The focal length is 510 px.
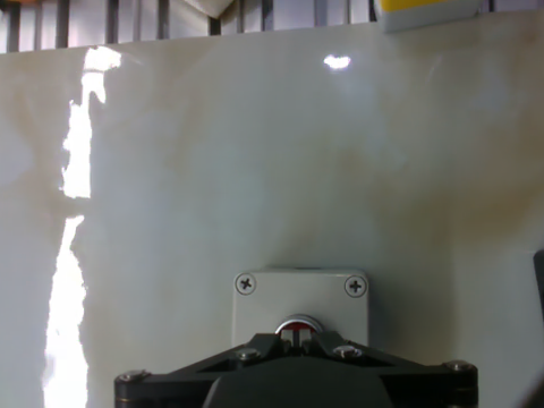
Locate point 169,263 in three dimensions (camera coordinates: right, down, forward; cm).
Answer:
(-7.4, 4.3, 37.6)

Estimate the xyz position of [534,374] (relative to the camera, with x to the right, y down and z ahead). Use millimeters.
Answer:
(173, 112, 330)

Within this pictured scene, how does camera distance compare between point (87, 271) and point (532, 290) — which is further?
point (87, 271)

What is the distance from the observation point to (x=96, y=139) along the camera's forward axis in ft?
1.291

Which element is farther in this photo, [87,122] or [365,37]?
[87,122]

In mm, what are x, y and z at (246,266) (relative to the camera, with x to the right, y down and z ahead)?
(-18, 45, 367)

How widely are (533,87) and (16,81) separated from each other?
383 mm

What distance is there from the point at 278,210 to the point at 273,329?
0.361 ft

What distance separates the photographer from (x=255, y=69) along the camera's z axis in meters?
0.379

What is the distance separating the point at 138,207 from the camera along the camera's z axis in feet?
1.258

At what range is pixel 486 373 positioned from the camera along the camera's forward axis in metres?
0.334

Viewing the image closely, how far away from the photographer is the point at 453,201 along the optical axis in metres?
0.348

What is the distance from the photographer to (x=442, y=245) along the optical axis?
1.137 ft

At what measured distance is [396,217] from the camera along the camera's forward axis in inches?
13.91

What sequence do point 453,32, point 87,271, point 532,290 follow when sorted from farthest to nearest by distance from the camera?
point 87,271
point 453,32
point 532,290

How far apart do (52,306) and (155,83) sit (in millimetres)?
180

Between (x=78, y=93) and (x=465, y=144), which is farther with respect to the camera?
(x=78, y=93)

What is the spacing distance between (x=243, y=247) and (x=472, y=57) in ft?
0.695

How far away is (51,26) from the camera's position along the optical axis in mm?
409

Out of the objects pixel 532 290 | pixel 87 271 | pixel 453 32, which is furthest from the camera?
pixel 87 271

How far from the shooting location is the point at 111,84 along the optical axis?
396 mm

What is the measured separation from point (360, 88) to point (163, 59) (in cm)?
15.0

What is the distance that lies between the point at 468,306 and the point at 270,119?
191 millimetres
